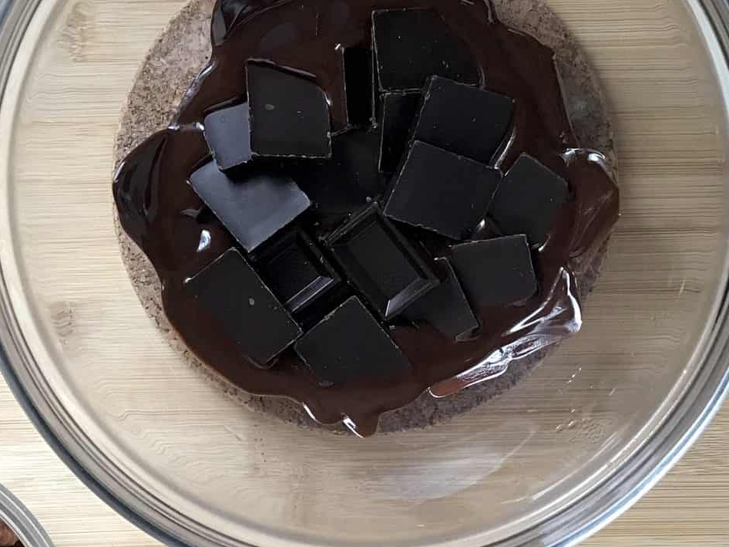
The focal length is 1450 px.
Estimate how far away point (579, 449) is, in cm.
43.8
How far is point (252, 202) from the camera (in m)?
0.398
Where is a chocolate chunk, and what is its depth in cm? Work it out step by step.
Pixel: (249, 202)
Endpoints: (189, 184), (298, 215)
Span in pixels = √((298 − 189)² + (215 − 184)²) = 113 px
Actual span ≈ 3.1 cm
Distance from the camera = focal length × actual span / span in pixels = 1450 × 3.1 / 113 = 39.8 cm
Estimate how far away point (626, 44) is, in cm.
42.8
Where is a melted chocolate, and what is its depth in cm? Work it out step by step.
Pixel: (317, 45)
Endpoints: (214, 23), (554, 342)
Span in pixels = √((554 − 214)² + (342 − 23)²) = 466 px
Actual span ≈ 13.2 cm
Distance from the camera = focal length × actual span / span in pixels = 1450 × 13.2 / 466 = 41.1 cm
